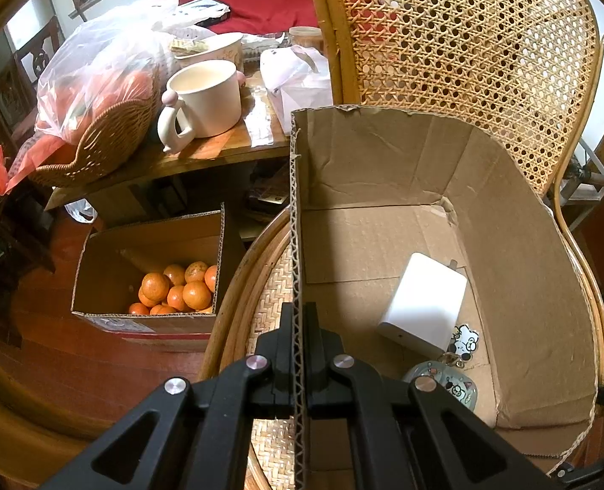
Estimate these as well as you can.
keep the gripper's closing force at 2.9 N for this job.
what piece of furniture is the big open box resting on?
chair
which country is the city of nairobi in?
kenya
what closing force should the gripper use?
2.9 N
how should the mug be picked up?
grip it by the handle or around the body and keep it upright in case there's something in it.
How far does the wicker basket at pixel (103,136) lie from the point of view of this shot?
223 millimeters, roughly.
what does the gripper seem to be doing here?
it seems to be gripping the edge of a cardboard box, maybe to move it.
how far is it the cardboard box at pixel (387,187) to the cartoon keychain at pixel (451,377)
Around 165 millimeters.
